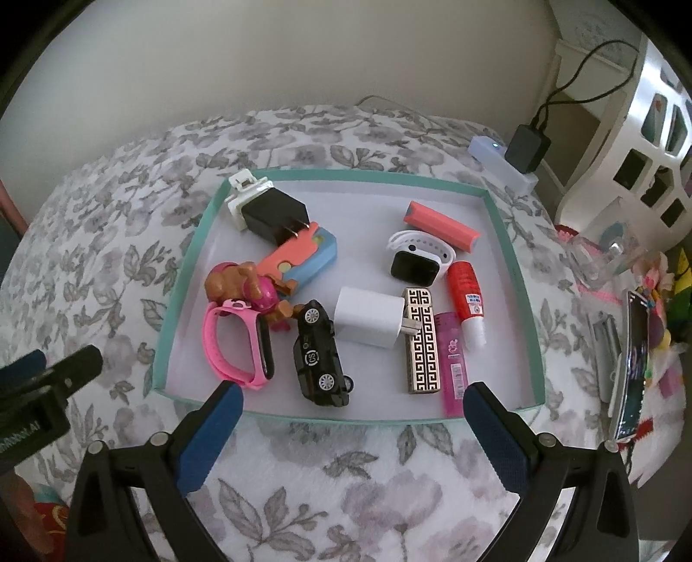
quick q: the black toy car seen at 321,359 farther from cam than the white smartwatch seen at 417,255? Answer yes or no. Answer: no
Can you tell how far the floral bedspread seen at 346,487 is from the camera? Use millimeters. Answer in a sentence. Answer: The floral bedspread seen at 346,487 appears at a camera distance of 154 millimeters.
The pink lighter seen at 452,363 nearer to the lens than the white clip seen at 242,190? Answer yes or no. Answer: yes
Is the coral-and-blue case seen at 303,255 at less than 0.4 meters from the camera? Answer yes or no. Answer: yes
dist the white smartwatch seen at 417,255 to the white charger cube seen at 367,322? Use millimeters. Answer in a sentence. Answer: Going straight from the white smartwatch seen at 417,255 to the white charger cube seen at 367,322 covers 71 millimeters.
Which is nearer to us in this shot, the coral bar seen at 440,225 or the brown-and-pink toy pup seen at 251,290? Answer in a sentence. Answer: For the coral bar seen at 440,225 versus the brown-and-pink toy pup seen at 251,290, closer to the camera is the brown-and-pink toy pup.
